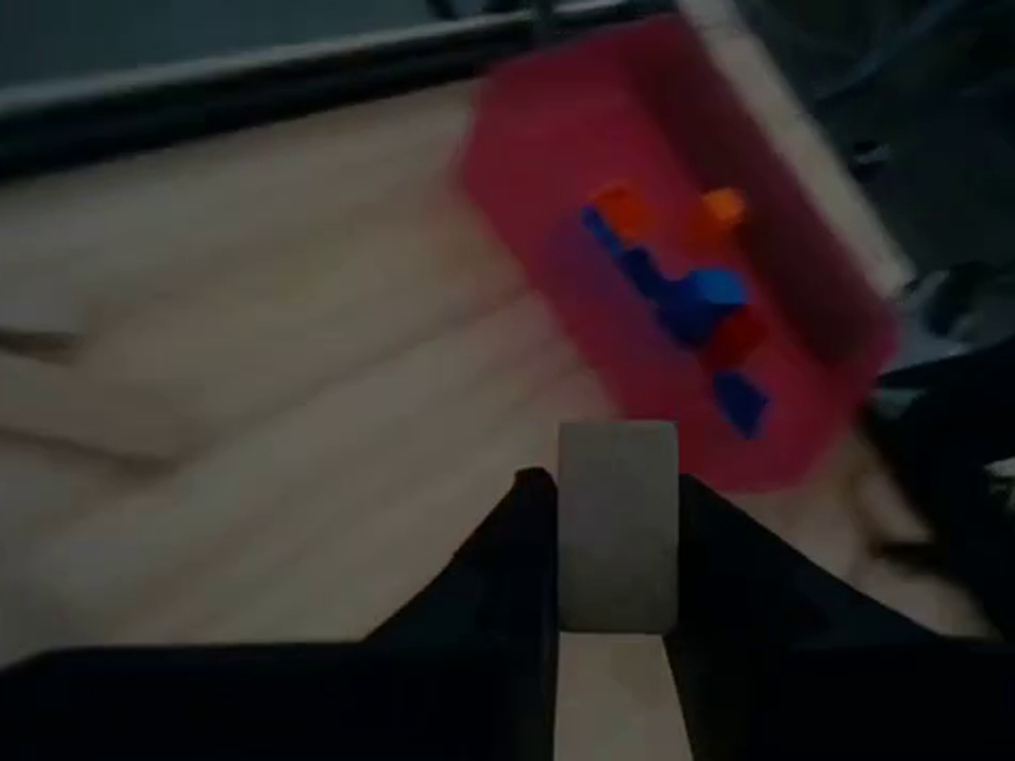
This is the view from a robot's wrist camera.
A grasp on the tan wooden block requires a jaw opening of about 1.5cm.
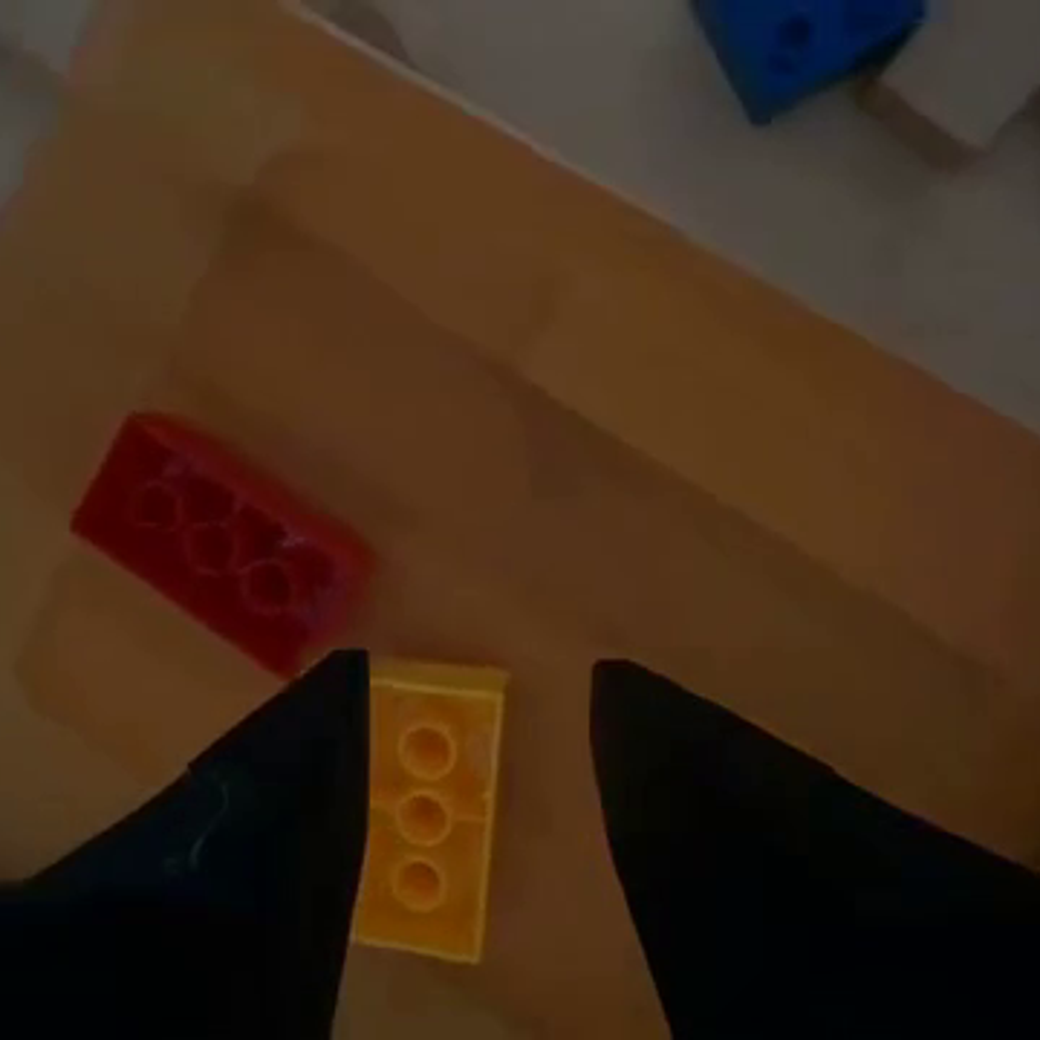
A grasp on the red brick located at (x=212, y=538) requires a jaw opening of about 3.6cm.
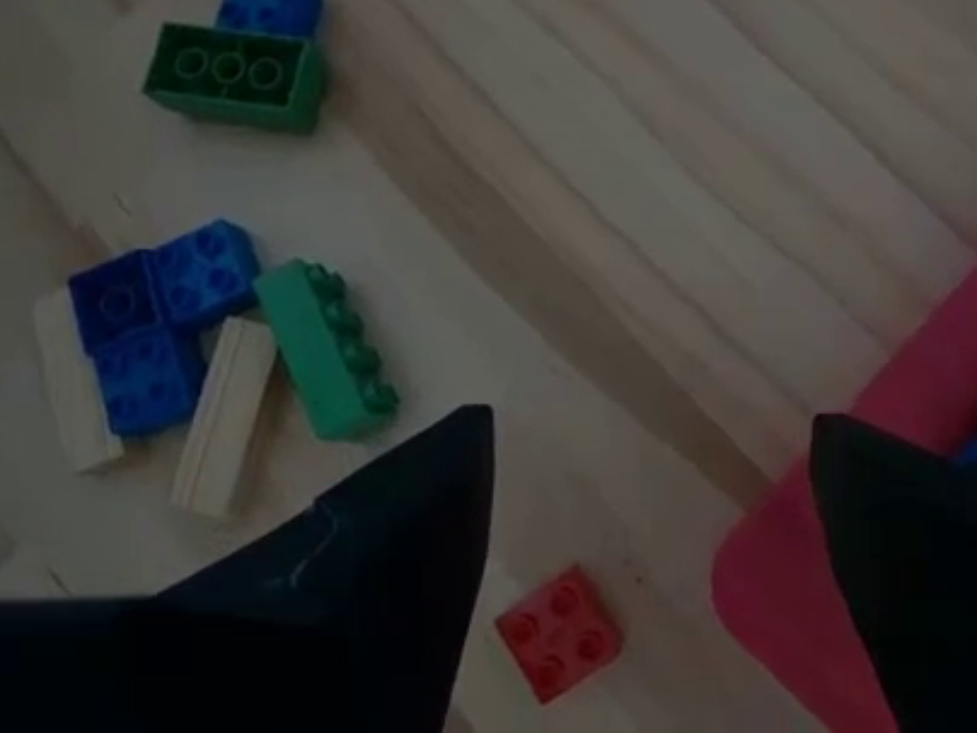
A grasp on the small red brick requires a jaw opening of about 3.5cm.
